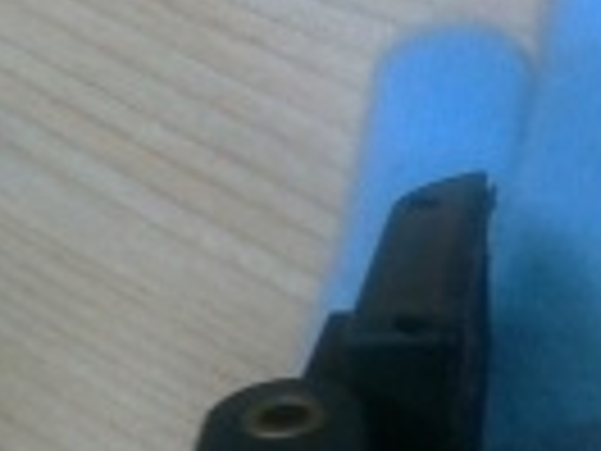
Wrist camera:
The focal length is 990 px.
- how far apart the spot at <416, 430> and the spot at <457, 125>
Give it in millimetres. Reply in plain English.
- approx 46 millimetres
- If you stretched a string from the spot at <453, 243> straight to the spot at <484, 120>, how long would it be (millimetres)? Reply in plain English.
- Roughly 28 millimetres in a straight line.
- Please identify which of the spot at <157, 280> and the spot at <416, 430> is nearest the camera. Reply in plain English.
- The spot at <416, 430> is closest.
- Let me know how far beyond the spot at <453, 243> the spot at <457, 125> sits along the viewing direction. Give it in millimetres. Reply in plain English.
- About 24 millimetres.
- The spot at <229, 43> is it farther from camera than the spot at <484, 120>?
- Yes
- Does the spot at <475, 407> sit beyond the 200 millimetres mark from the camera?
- No
